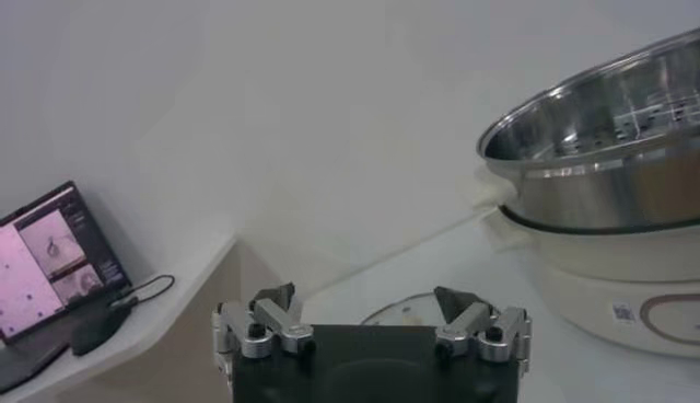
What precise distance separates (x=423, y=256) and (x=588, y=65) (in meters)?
0.462

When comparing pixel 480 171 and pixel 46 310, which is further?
pixel 46 310

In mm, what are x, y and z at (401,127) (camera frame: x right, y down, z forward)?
(97, -146, 700)

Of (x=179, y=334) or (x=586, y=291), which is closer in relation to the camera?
(x=586, y=291)

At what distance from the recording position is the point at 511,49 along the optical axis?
2.129 feet

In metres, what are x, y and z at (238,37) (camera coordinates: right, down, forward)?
(-0.210, -0.307, 0.667)

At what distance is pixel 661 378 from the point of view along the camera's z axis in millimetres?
329

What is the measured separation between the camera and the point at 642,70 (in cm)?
44.0

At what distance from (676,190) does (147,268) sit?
90.5 centimetres

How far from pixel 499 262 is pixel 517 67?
1.182 ft

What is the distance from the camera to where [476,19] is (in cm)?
63.6

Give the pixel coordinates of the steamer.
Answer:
(613, 131)

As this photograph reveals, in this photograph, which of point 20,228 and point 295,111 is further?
point 20,228

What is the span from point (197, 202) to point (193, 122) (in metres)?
0.166

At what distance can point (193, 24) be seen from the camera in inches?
26.14

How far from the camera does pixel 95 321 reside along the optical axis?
1.772ft

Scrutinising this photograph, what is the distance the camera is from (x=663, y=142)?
24.8 cm

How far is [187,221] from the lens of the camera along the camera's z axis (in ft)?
2.547
